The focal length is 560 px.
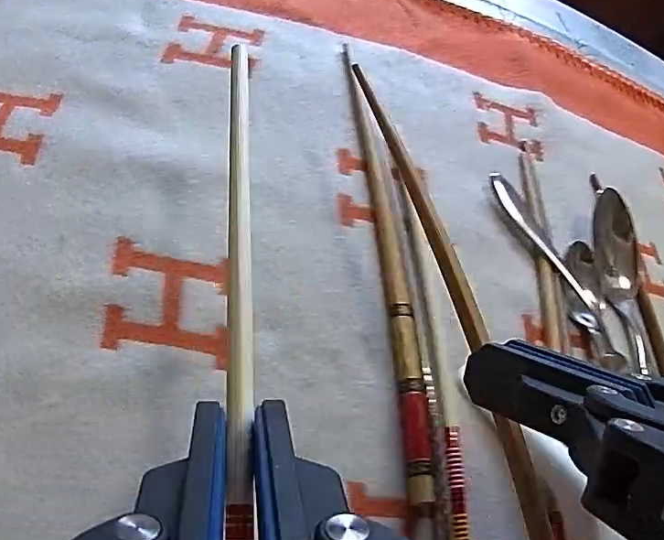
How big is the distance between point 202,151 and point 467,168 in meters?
0.14

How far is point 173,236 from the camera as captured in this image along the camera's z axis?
0.20 metres

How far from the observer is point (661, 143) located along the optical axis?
1.300 feet

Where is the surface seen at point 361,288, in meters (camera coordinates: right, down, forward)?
(0.012, 0.007, 0.221)

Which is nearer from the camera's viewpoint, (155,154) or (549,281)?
(155,154)

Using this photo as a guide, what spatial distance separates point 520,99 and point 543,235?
0.377ft

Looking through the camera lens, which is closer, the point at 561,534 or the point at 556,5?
the point at 561,534

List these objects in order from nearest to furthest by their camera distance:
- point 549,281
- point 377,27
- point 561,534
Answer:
point 561,534
point 549,281
point 377,27

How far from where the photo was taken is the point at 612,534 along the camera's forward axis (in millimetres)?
186

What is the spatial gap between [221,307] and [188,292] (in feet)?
0.04

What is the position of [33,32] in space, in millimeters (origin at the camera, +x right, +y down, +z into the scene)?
(-146, -123, 237)

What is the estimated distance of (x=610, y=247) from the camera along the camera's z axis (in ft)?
0.89

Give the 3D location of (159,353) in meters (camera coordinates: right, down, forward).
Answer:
(-0.057, 0.028, 0.180)

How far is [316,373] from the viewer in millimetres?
196

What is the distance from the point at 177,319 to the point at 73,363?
0.04 meters

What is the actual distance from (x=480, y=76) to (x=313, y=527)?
316 mm

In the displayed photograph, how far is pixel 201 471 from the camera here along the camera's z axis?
0.09m

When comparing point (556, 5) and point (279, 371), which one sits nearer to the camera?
point (279, 371)

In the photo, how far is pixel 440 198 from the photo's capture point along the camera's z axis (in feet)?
0.86

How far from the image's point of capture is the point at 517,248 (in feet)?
0.87

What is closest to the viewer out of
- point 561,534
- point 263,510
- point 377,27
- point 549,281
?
point 263,510

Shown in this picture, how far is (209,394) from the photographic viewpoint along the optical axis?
179 mm

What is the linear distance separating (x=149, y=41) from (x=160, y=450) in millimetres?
200
